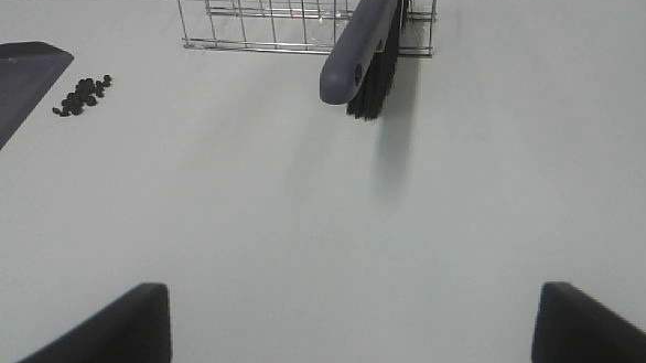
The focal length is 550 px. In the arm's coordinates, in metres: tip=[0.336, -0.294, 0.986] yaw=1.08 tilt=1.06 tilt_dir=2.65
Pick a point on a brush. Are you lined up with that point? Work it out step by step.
Brush: pixel (369, 24)
Spot straight below the gripper: below the picture
Offset right in the picture: about 0.021 m
Offset up in the picture: about 0.337 m
Picture right, in the arm's axes = (cos(yaw), sin(yaw)) = (cos(1.08), sin(1.08)) = (0.471, 0.882)
Picture up, in the arm's axes = (-sin(yaw), cos(yaw)) = (-0.882, 0.471)
Move = offset right * picture right + offset up * picture up = 0.021 * (0.471, 0.882) + 0.337 * (-0.882, 0.471) = (-0.287, 0.177) m
Goal = tip + move = (0.336, -0.294) + (-0.287, 0.177) = (0.049, -0.117) m
Length of the move = sqrt((-0.287)^2 + 0.177^2) = 0.337 m
Lined up (within 0.02 m)? 0.337 >= 0.02, so no
